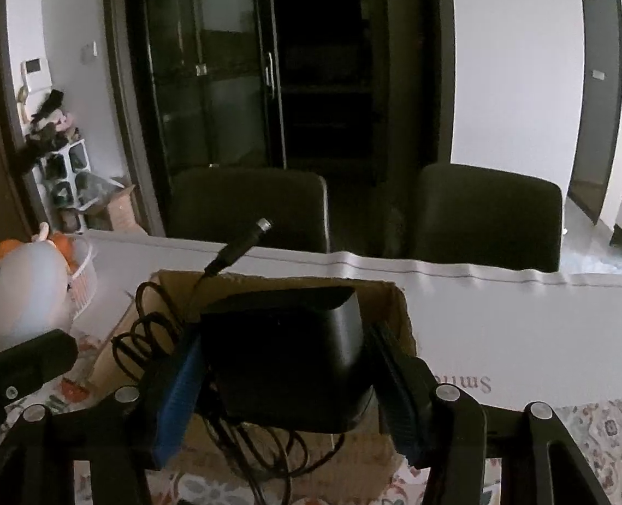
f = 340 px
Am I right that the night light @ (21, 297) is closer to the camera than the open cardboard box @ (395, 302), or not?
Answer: yes
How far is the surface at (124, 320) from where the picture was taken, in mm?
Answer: Close to 248 mm.
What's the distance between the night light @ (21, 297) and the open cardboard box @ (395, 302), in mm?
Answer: Roughly 263 mm in a straight line.
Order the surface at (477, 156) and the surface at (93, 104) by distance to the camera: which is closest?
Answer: The surface at (477, 156), I think.
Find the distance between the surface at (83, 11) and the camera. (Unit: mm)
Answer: The camera is 1099 mm from the surface at (83, 11).
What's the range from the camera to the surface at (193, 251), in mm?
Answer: 619 mm or so.
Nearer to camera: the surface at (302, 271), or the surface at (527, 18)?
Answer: That would be the surface at (302, 271).
